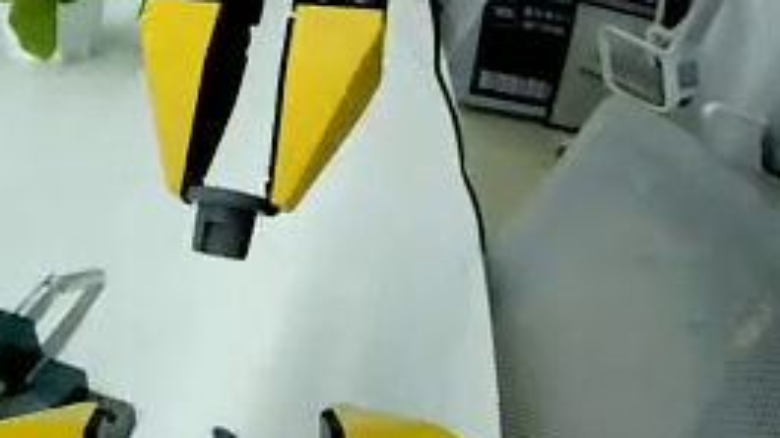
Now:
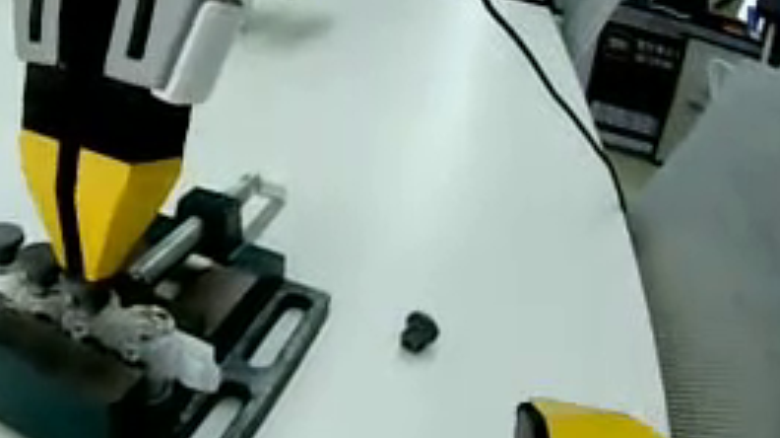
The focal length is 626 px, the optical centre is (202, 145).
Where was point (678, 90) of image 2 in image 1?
[568, 55]
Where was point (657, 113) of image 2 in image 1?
[549, 79]
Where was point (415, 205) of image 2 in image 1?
[245, 273]
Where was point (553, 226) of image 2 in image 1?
[399, 282]
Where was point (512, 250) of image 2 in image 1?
[348, 320]
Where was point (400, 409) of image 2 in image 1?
out of view
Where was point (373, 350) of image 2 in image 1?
out of view
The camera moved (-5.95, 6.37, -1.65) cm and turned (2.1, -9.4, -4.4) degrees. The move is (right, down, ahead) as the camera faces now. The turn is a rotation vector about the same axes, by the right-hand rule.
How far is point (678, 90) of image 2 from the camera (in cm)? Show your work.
Same point in image 1: (568, 55)
Lens distortion: too large to triangulate
Depth by eye ~ 227.6 cm
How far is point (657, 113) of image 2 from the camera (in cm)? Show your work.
Same point in image 1: (549, 79)
Lens distortion: too large to triangulate
Depth by eye ~ 239.7 cm
